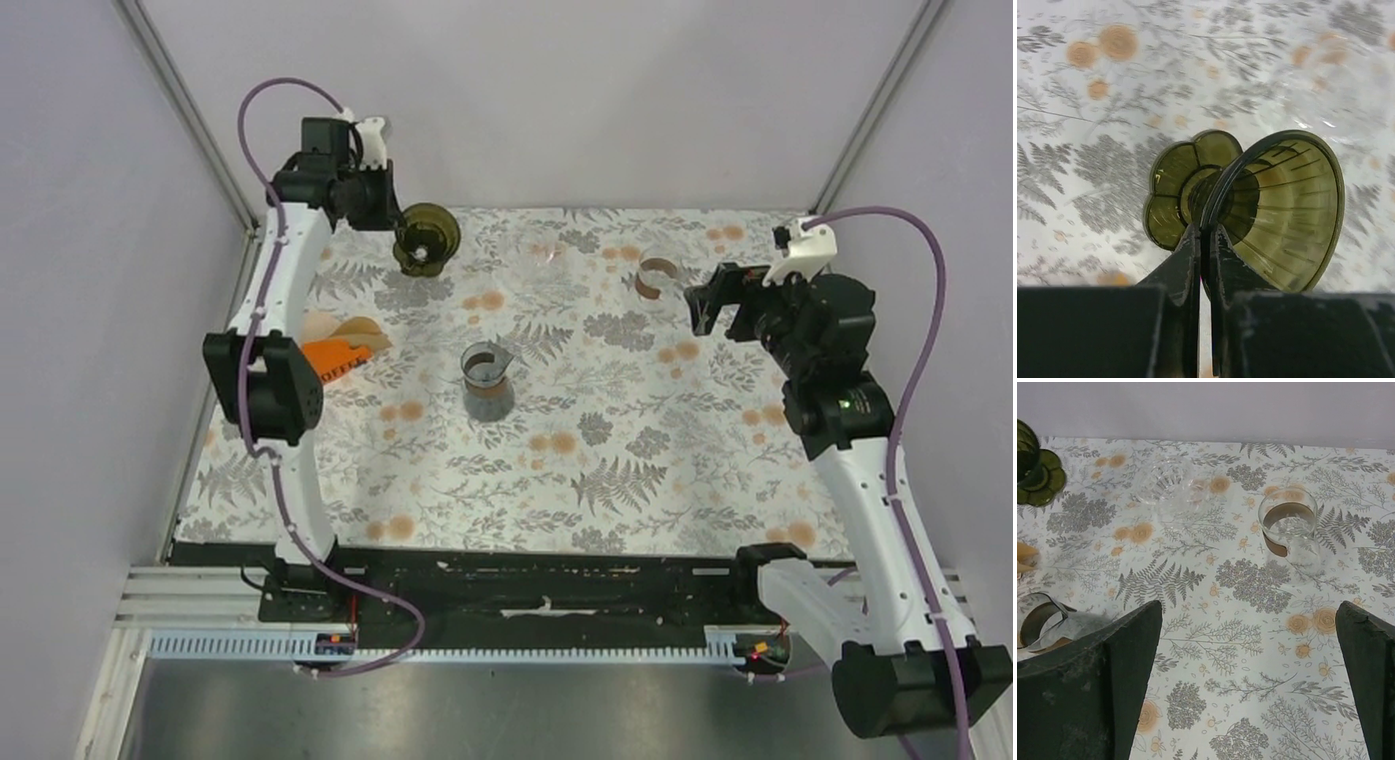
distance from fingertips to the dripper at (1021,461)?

43.1 cm.

